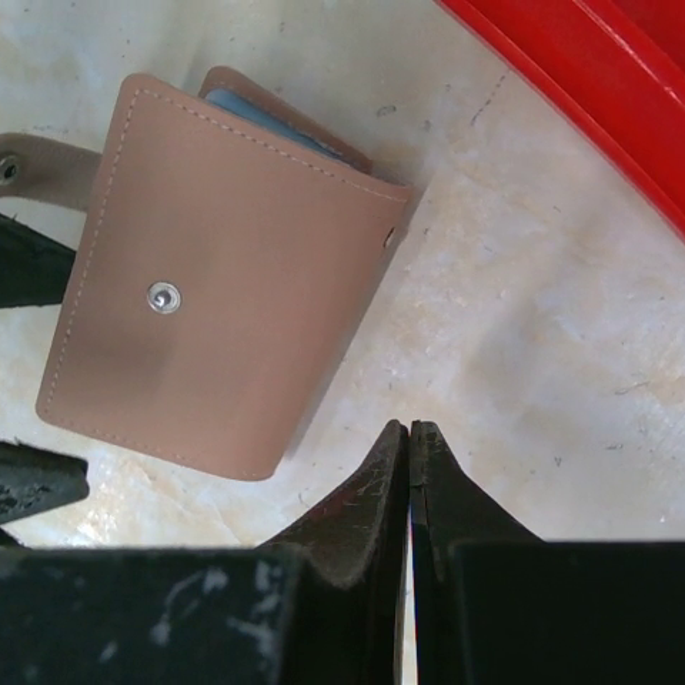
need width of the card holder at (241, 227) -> Around 7.6 centimeters.
